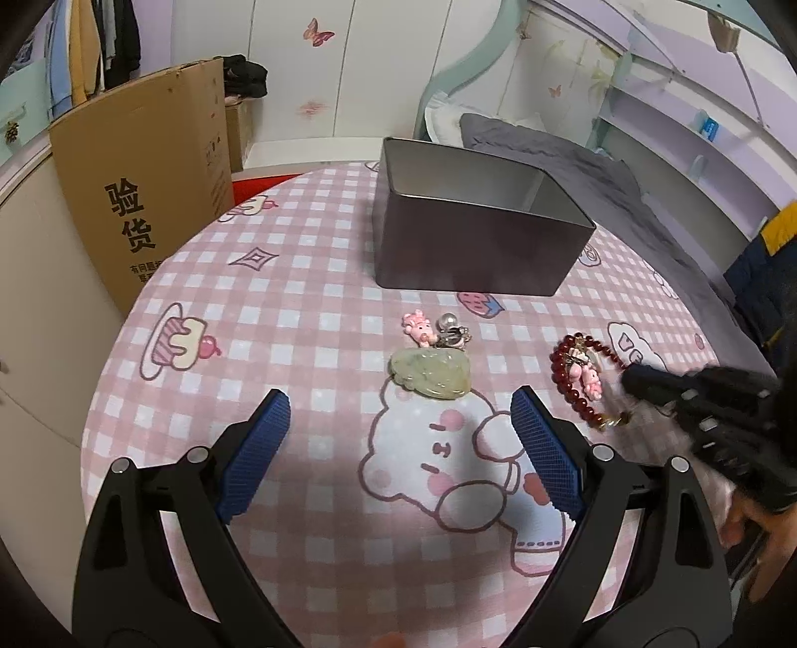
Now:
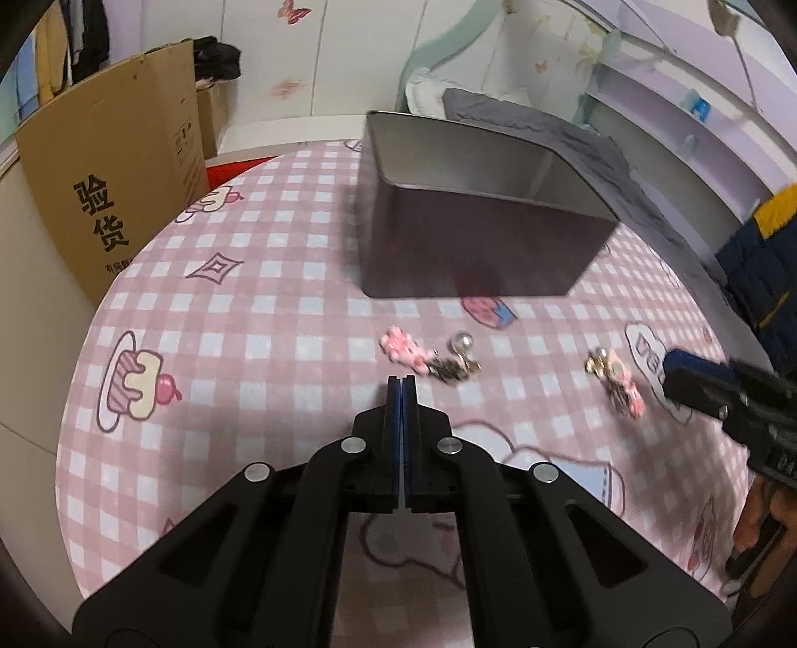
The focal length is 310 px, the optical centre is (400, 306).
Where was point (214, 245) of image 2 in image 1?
[253, 241]
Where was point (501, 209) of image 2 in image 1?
[484, 216]
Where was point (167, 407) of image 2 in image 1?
[207, 360]
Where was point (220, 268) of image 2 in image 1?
[259, 259]
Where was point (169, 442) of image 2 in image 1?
[206, 388]
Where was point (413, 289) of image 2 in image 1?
[417, 283]
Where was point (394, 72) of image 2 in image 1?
[414, 96]
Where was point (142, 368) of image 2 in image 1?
[187, 330]
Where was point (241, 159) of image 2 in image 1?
[266, 175]
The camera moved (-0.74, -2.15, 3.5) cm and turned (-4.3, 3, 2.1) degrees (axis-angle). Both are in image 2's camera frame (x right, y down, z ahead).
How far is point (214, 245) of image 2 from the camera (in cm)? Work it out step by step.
In image 1: (253, 241)
Lens distortion: too large to triangulate
Estimated depth ≈ 15.9 cm
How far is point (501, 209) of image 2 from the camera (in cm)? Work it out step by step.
In image 1: (484, 216)
Lens distortion: small
Without the rotation = (484, 216) rotated by (4.3, -3, -2.1) degrees = (465, 189)
Shift in x = 465 - 501 = -36 px
Pixels from centre = 465 - 400 = 65 px
Depth = (focal length × move right - pixels from centre × move ahead) / shift = (310 × (-0.74) - 65 × 3.5) / (-36) = (-229.4 - 227.5) / (-36) = -456.9 / (-36) = 12.7 cm
